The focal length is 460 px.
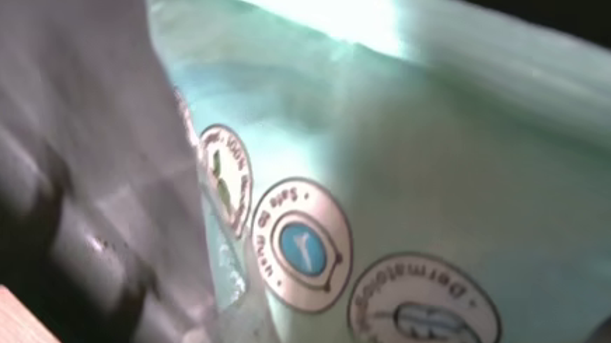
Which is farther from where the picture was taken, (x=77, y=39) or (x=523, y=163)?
(x=77, y=39)

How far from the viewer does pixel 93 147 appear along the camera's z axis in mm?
118

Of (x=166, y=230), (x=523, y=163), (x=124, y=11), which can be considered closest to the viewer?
(x=523, y=163)

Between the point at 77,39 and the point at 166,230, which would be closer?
the point at 77,39

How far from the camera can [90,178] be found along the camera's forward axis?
0.124 m

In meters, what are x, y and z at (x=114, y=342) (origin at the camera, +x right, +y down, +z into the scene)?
(-0.056, 0.051, 0.138)

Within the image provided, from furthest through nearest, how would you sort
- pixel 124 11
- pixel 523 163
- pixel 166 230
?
1. pixel 166 230
2. pixel 124 11
3. pixel 523 163

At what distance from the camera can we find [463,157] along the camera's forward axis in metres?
0.073

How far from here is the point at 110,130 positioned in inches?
4.52

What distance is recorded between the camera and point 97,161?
12.0 cm

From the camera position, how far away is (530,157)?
0.071 metres

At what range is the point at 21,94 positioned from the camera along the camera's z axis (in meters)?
0.115

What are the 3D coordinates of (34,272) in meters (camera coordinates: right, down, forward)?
(-0.074, 0.028, 0.131)

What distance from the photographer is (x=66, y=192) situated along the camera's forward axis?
127 millimetres

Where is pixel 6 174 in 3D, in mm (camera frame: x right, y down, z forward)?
(-76, 1, 125)

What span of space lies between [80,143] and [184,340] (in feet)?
0.221

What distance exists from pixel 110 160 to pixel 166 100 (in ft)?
0.086

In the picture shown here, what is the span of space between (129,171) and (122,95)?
21 mm

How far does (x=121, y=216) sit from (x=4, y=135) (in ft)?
0.108

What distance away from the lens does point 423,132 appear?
0.244 feet

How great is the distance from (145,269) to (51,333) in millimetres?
29
